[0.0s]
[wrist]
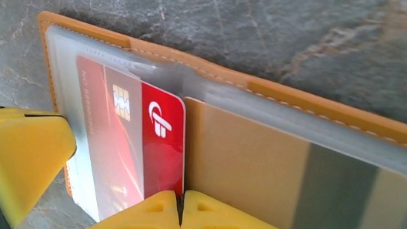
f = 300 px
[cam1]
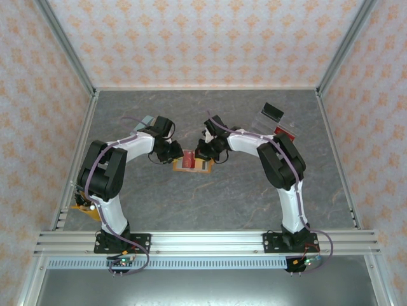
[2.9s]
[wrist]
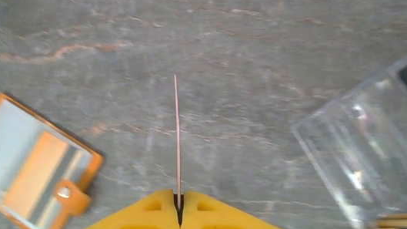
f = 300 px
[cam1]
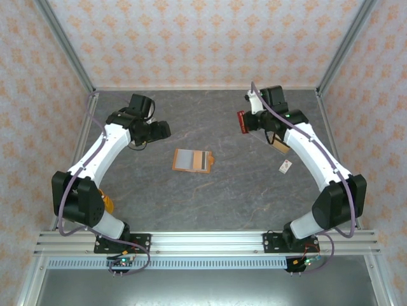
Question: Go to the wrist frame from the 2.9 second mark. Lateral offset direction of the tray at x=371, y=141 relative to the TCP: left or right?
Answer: right

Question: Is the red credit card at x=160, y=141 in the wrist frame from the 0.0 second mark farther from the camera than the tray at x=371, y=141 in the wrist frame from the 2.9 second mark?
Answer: no

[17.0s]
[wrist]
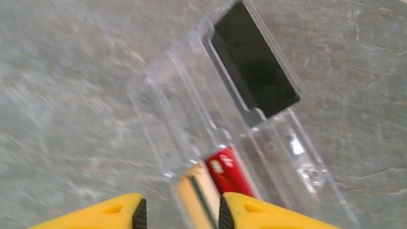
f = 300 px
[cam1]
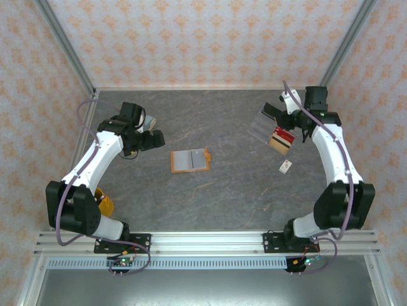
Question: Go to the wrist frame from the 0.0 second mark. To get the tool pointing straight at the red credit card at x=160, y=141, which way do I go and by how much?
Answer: left: 7 mm, up: 20 mm

